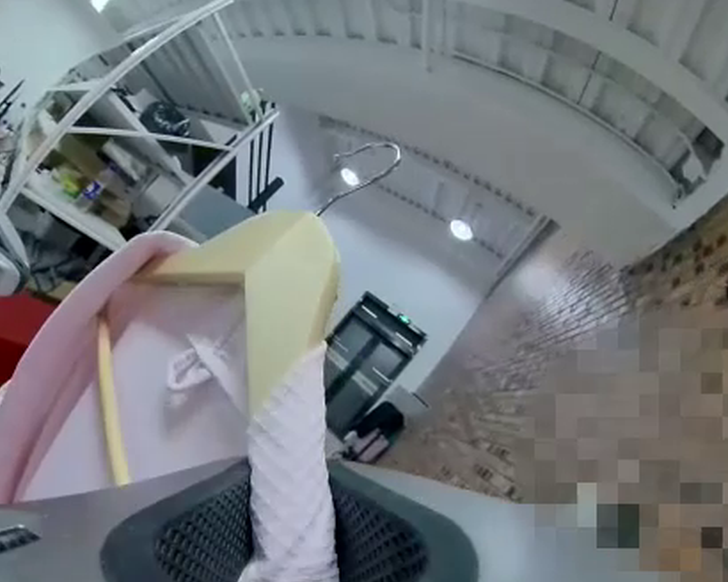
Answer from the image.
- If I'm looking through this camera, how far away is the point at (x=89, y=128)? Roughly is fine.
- The camera is 55 centimeters from the point at (x=89, y=128).
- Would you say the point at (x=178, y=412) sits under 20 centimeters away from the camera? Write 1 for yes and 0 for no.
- 1
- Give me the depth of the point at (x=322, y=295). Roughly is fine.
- Somewhere near 11 centimeters.
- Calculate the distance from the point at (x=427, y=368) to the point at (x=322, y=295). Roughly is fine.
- approx 705 centimeters
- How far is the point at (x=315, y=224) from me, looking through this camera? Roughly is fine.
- It's about 12 centimeters away.
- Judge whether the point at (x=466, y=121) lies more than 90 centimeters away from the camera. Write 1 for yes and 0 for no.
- 1
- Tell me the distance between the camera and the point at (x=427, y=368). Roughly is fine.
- Roughly 670 centimeters from the viewpoint.
